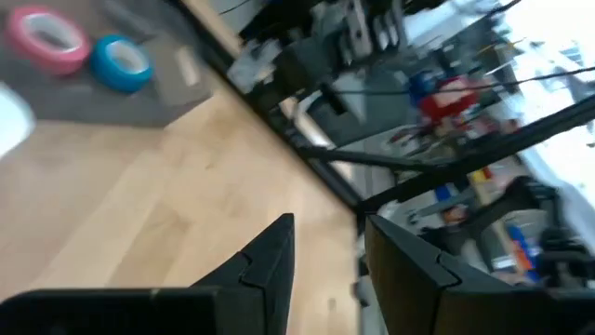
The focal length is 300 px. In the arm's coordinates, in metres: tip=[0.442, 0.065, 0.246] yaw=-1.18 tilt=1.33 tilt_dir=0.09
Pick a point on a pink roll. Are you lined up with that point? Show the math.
Pink roll: at (46, 37)
Where the gripper would land if lowered vertically: below the picture
Offset right in the picture ≈ -0.161 m
Offset up in the picture ≈ 0.240 m
Picture right, in the arm's axes = (cos(yaw), sin(yaw)) = (cos(-1.18), sin(-1.18)) = (0.381, -0.925)
Picture up, in the arm's axes = (-sin(yaw), cos(yaw)) = (0.925, 0.381)
Move = offset right × picture right + offset up × picture up = -0.161 × (0.381, -0.925) + 0.240 × (0.925, 0.381) = (0.161, 0.240) m
New position = tip + move = (0.442, 0.065) + (0.161, 0.240) = (0.603, 0.305) m
Length of the move = √(0.161² + 0.240²) = 0.289 m
Lined up (within 0.02 m)? 0.289 ≥ 0.02, so no
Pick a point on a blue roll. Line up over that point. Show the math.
Blue roll: at (122, 62)
Where the gripper would land if lowered vertically: below the picture
Offset right in the picture ≈ -0.102 m
Offset up in the picture ≈ 0.278 m
Picture right, in the arm's axes = (cos(yaw), sin(yaw)) = (cos(-1.18), sin(-1.18)) = (0.381, -0.925)
Picture up, in the arm's axes = (-sin(yaw), cos(yaw)) = (0.925, 0.381)
Move = offset right × picture right + offset up × picture up = -0.102 × (0.381, -0.925) + 0.278 × (0.925, 0.381) = (0.218, 0.200) m
New position = tip + move = (0.442, 0.065) + (0.218, 0.200) = (0.660, 0.265) m
Length of the move = √(0.218² + 0.200²) = 0.296 m
Lined up before the move (within 0.02 m)? 0.296 ≥ 0.02, so no
